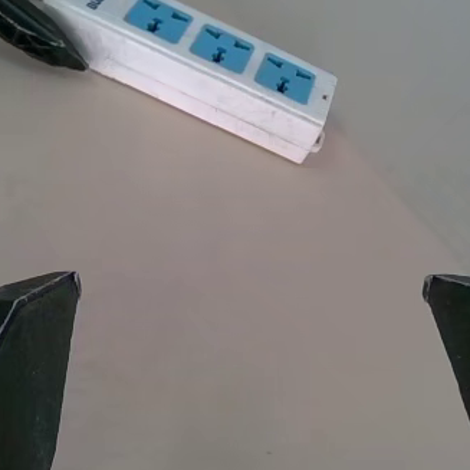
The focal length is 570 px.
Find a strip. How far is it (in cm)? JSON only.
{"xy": [210, 43], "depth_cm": 34.1}
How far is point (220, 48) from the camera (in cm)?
34.2
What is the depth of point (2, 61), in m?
0.335
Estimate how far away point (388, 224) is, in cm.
36.4
